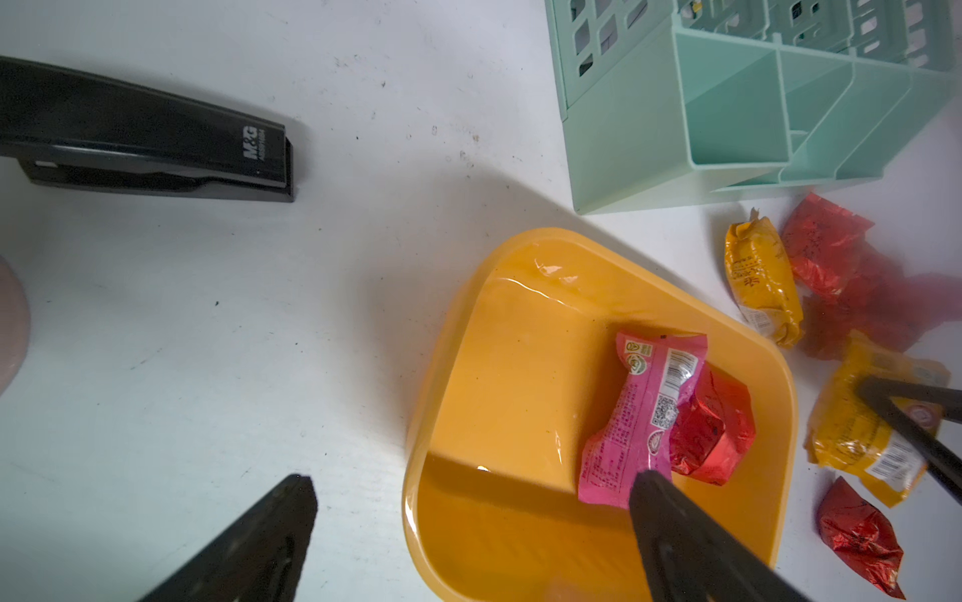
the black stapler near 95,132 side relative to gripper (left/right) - Left
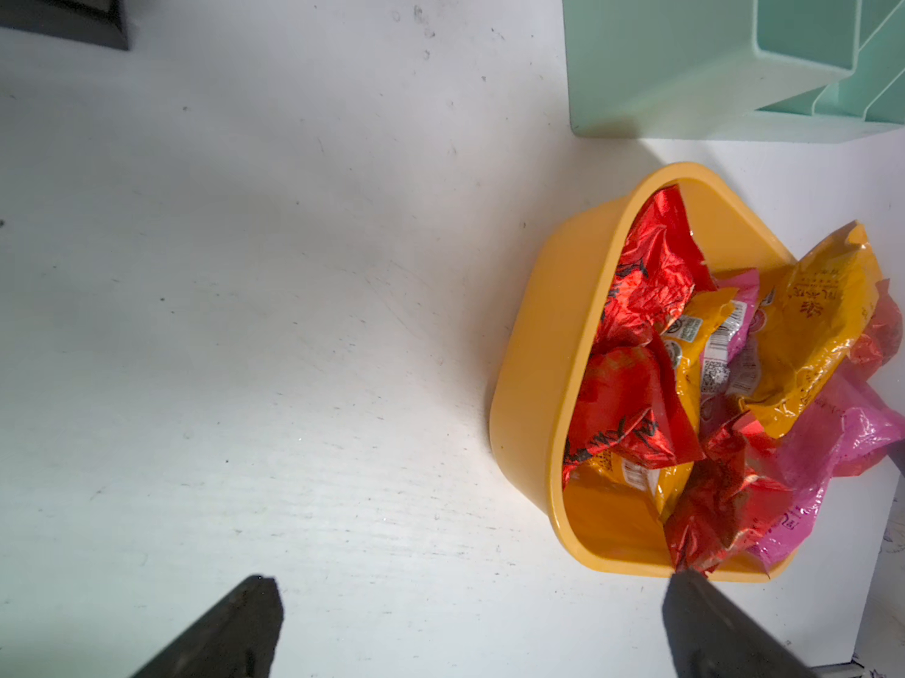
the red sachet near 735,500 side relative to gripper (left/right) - Right
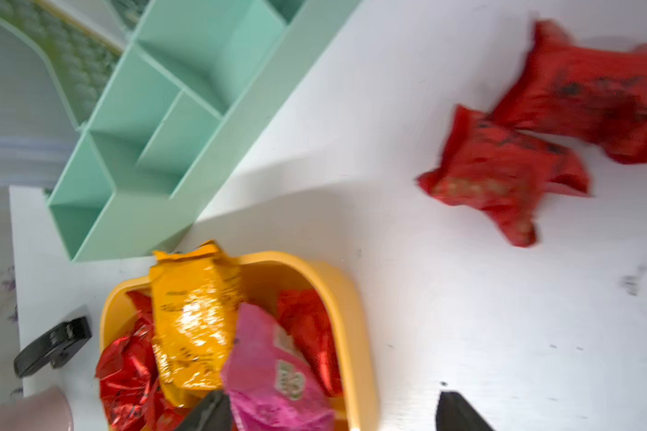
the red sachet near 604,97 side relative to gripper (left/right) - Right
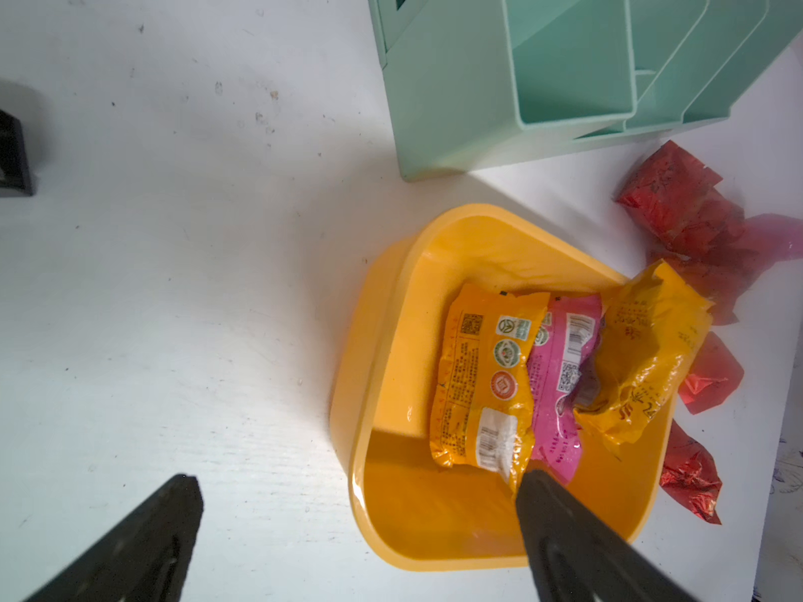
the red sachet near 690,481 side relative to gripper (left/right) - Right
